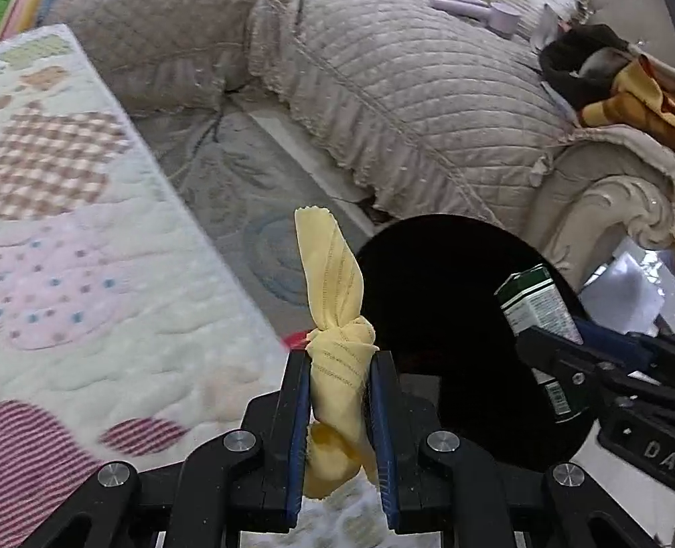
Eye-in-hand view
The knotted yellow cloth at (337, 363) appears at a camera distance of 4.4 inches.
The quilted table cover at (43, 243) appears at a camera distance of 7.7 inches.
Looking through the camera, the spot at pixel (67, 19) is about 24.4 inches away.
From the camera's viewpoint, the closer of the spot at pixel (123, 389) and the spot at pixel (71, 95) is the spot at pixel (123, 389).
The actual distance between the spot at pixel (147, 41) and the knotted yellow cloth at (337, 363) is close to 39.2 inches.
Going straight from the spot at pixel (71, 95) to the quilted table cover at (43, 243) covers 6.2 inches.
